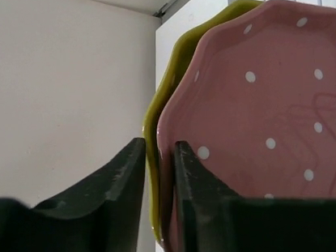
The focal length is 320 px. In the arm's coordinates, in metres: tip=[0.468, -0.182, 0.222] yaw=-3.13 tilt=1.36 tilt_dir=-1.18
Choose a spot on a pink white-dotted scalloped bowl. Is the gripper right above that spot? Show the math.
Pink white-dotted scalloped bowl: pixel (296, 130)
Where the gripper would land: (195, 148)
Offset right in the image ≈ 0.016 m
Offset up in the image ≈ 0.014 m
Image right, in the arm's axes = (cos(yaw), sin(yaw)) = (cos(-3.13), sin(-3.13)) = (-1.000, -0.012)
Image up, in the arm's axes = (-sin(yaw), cos(yaw)) = (0.012, -1.000)
Move = offset right * image right + offset up * image up = 0.016 * (-1.000, -0.012) + 0.014 * (0.012, -1.000) = (-0.016, -0.014) m
Goal = tip + move = (0.468, -0.182) + (-0.016, -0.014) = (0.452, -0.196) m
Length of the move = sqrt((-0.016)^2 + (-0.014)^2) = 0.021 m
Lined up (within 0.02 m)? 0.021 >= 0.02, so no
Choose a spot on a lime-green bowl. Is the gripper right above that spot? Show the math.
Lime-green bowl: pixel (166, 83)
Where the gripper would land: (195, 148)
Offset right in the image ≈ 0.001 m
Offset up in the image ≈ 0.031 m
Image right, in the arm's axes = (cos(yaw), sin(yaw)) = (cos(-3.13), sin(-3.13)) = (-1.000, -0.012)
Image up, in the arm's axes = (-sin(yaw), cos(yaw)) = (0.012, -1.000)
Move = offset right * image right + offset up * image up = 0.001 * (-1.000, -0.012) + 0.031 * (0.012, -1.000) = (-0.001, -0.031) m
Goal = tip + move = (0.468, -0.182) + (-0.001, -0.031) = (0.467, -0.213) m
Length of the move = sqrt((-0.001)^2 + (-0.031)^2) = 0.031 m
Lined up (within 0.02 m)? 0.031 >= 0.02, so no
